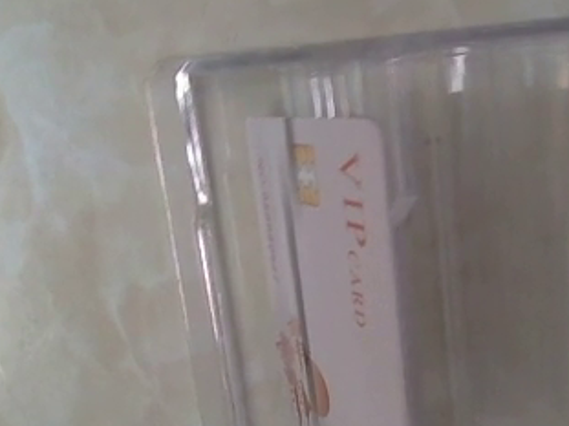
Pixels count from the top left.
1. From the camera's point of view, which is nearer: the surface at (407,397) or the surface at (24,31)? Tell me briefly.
The surface at (407,397), I think.
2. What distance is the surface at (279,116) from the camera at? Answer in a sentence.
I'd say 0.16 m.
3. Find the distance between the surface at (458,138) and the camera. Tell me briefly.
Close to 0.16 m.
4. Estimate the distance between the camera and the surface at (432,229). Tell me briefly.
0.16 m from the camera.
